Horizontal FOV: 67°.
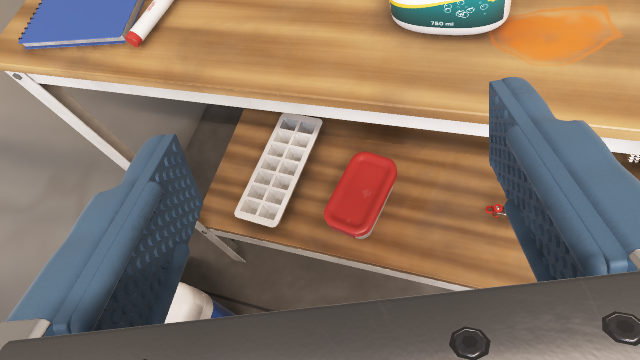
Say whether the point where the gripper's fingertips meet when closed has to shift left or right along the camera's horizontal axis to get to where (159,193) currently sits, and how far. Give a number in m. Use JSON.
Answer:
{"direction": "left", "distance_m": 0.047}

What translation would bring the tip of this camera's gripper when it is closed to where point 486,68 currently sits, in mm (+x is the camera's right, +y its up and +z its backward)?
(138, 85, -260)

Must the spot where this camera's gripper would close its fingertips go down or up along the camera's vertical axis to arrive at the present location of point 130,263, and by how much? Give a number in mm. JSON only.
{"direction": "down", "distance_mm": 30}

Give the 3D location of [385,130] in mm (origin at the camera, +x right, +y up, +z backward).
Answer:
(143, 108, -1055)

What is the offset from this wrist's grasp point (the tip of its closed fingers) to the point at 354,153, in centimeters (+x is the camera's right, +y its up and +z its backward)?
(7.0, 4.7, -89.4)

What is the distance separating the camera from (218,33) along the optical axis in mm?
520

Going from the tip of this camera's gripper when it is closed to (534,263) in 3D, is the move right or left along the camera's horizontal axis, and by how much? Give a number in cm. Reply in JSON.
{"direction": "right", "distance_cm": 4.5}

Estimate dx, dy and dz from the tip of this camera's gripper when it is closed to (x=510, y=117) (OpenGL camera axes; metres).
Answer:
(0.044, 0.005, 0.031)

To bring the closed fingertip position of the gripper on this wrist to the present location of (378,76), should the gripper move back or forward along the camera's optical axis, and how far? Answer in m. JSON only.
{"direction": "forward", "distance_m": 0.285}

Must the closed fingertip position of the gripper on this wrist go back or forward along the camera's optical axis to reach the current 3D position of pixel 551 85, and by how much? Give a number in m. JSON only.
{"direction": "forward", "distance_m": 0.237}

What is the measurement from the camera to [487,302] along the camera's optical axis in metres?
0.063

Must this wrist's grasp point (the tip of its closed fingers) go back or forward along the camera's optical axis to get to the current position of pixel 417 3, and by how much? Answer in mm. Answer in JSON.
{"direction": "forward", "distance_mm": 262}

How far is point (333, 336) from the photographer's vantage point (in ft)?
0.209

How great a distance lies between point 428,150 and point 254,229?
0.400 metres

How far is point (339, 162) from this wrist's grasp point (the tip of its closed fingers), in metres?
0.894

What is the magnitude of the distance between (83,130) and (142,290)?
70.4cm

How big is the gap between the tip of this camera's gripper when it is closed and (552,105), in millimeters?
294

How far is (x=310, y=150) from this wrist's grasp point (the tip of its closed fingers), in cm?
89.1

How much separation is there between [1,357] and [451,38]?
430 millimetres

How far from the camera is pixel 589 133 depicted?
10.7 centimetres
